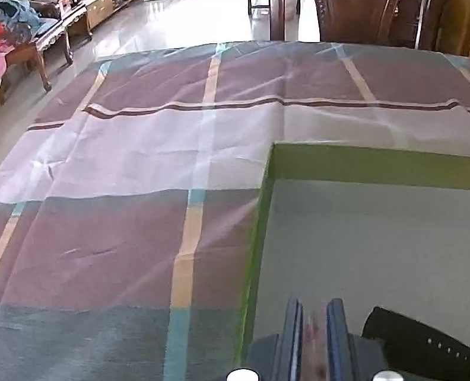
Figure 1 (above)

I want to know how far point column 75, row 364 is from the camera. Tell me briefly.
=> About 0.221 m from the camera.
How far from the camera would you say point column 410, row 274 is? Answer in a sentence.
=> That's 0.238 m.
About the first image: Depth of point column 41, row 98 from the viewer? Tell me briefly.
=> Depth: 2.399 m.
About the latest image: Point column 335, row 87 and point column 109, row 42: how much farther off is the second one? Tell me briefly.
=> About 2.579 m further away.
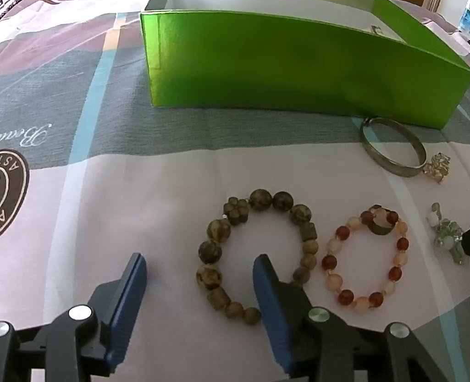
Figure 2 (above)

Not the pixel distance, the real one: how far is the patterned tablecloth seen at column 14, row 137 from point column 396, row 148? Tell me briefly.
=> roughly 0.295 m
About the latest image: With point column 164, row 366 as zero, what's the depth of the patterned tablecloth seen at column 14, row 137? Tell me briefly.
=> Roughly 0.062 m farther from the camera.
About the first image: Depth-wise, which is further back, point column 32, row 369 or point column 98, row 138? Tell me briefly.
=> point column 98, row 138
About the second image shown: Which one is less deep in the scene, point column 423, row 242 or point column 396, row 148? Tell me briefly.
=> Should be point column 423, row 242.
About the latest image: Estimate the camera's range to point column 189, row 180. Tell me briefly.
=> 0.156 m from the camera.
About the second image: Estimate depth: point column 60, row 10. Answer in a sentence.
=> Its depth is about 0.325 m.
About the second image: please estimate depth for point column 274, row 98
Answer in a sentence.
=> The camera is 0.189 m from point column 274, row 98.
